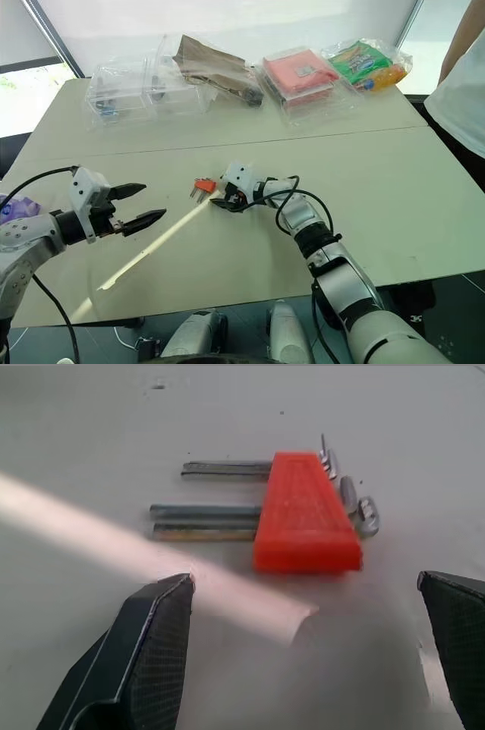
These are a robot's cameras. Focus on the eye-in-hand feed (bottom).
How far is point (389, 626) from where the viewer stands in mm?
101

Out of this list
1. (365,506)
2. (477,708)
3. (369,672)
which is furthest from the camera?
(365,506)

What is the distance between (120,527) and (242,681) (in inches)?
2.36

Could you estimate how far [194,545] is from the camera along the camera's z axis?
0.388 ft

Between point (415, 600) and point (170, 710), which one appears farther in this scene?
point (415, 600)

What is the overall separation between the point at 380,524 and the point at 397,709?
0.189 feet

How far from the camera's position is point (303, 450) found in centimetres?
14.4

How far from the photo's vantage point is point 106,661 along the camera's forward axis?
6.2cm

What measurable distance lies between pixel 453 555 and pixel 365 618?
35mm

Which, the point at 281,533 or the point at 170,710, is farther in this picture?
the point at 281,533

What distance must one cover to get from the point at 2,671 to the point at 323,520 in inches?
3.32

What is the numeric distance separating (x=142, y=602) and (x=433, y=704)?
0.066m

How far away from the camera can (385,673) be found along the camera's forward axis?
0.092 metres

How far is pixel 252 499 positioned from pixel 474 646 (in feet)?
0.256

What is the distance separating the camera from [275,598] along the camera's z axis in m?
0.108

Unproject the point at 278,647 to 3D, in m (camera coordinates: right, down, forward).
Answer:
(0.009, 0.025, 0.098)

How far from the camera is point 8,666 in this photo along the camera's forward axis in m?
0.089

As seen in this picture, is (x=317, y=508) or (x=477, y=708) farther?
(x=317, y=508)

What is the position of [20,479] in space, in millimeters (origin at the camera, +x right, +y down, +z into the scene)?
(-72, -22, 131)

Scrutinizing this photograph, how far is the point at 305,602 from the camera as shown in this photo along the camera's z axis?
0.107m

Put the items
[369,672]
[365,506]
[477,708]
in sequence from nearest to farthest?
[477,708], [369,672], [365,506]

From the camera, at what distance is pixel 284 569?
0.358 feet

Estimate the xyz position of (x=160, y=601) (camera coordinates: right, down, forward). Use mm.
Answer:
(-15, 10, 74)
